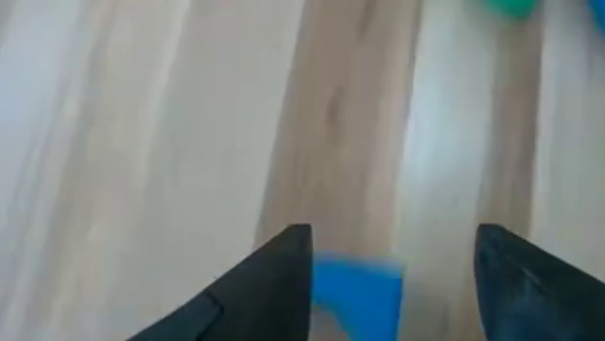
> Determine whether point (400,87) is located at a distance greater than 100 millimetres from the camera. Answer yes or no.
Yes
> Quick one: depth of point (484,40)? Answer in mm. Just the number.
183
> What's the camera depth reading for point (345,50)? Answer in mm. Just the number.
190
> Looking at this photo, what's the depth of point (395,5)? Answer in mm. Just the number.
192
